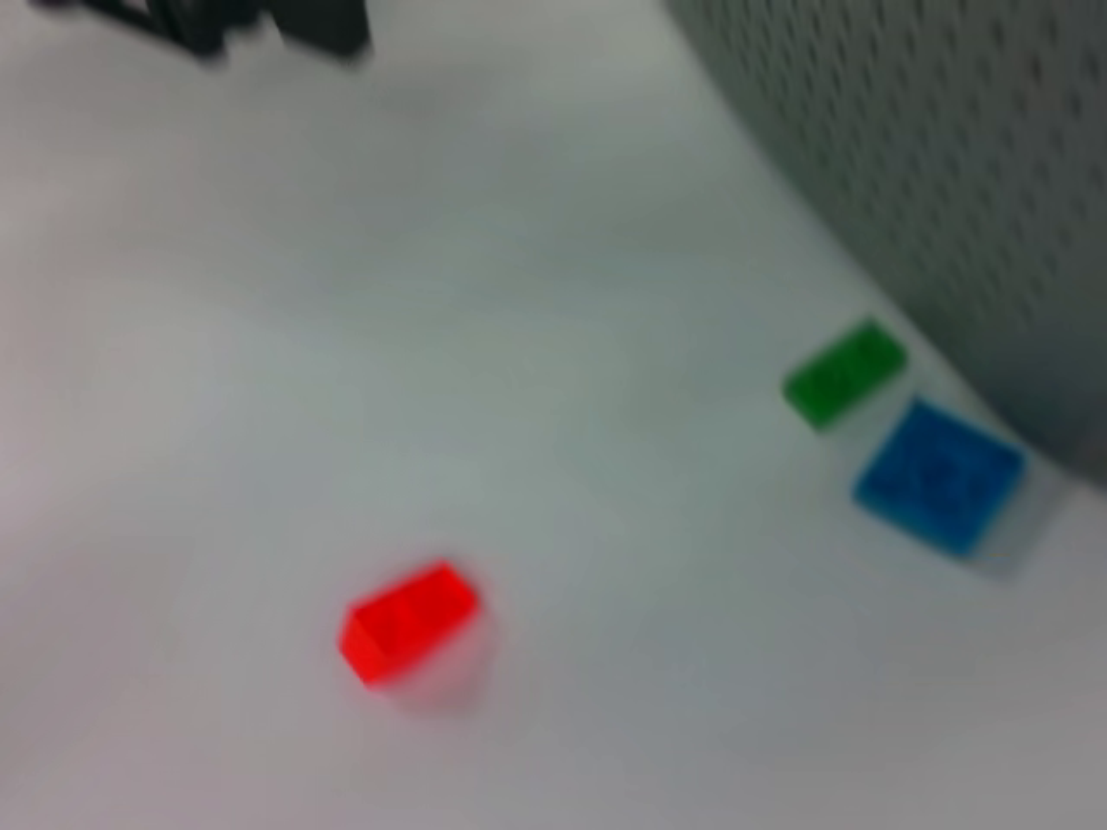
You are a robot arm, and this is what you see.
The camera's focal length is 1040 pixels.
Working right-to-left across the frame, which of the red block @ (402, 623) and the blue block @ (943, 476) gets handled last, the red block @ (402, 623) or the blue block @ (943, 476)? -> the red block
From the camera's view, a person staring at the red block @ (402, 623) hears 'look at the blue block @ (943, 476)'. Which way do they turn, left or right? -> right
Scanning this photo from top to bottom, which of the red block @ (402, 623) or the blue block @ (943, 476) do you reach last? -> the red block
If the gripper ignored the item closer to the image's top edge, which of the red block @ (402, 623) or the blue block @ (943, 476) would it pick? -> the red block
